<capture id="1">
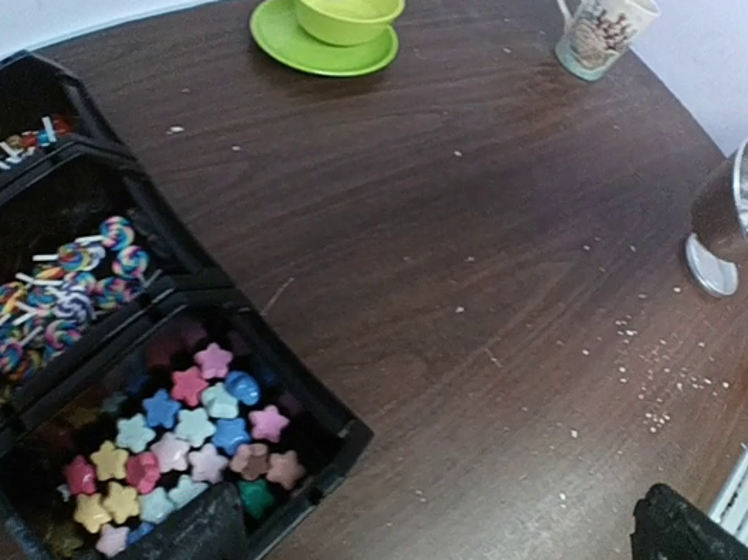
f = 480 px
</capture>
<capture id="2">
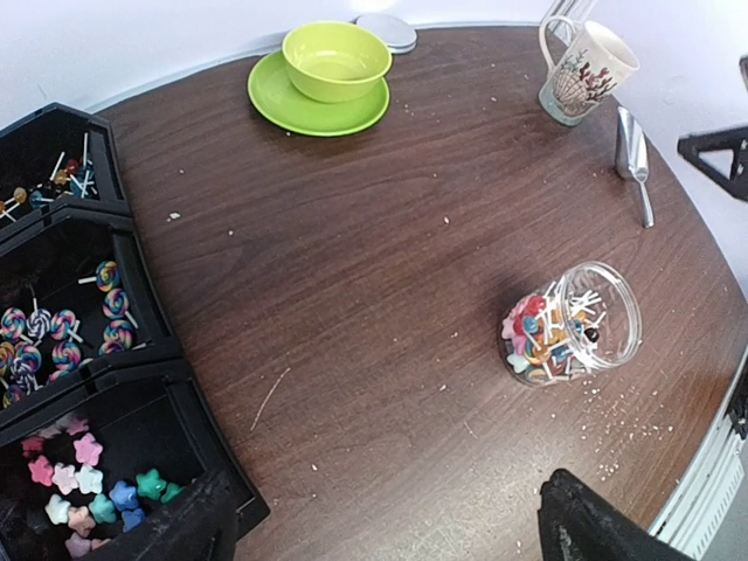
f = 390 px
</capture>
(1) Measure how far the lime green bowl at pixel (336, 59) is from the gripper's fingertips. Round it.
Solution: 44 centimetres
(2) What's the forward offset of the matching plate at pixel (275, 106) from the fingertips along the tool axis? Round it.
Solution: 34 centimetres
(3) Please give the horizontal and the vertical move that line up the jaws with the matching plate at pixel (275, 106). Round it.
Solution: Left 12 centimetres, then up 11 centimetres
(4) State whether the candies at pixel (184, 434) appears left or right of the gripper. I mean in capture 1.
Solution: Left
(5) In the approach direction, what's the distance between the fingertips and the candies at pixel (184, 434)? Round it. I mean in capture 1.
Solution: 11 centimetres
